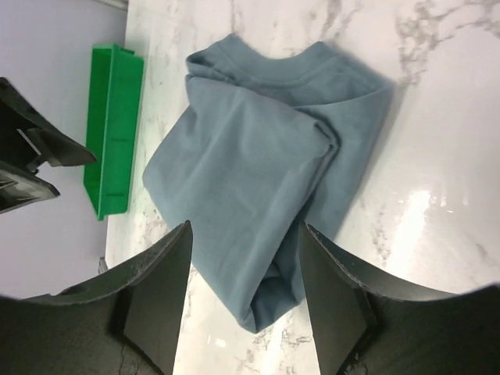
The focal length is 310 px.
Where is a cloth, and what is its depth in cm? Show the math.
Location: (264, 154)
Edge pixels: (210, 286), (298, 54)
Size in pixels = √((298 - 210)² + (286 - 54)²) = 248 px
Physical size ≈ 21.2 cm
Distance from the camera = focal length × physical size / size in pixels = 310 × 21.2 / 248 = 26.5 cm
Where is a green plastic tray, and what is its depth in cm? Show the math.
Location: (117, 69)
Edge pixels: (106, 214), (118, 46)
Size in pixels = √((118 - 106)² + (214 - 46)²) = 168 px
Physical size ≈ 34.8 cm
Distance from the camera = focal length × physical size / size in pixels = 310 × 34.8 / 168 = 64.2 cm
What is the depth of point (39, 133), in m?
0.311
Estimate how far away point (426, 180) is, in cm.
18.2
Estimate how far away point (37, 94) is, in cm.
72.7
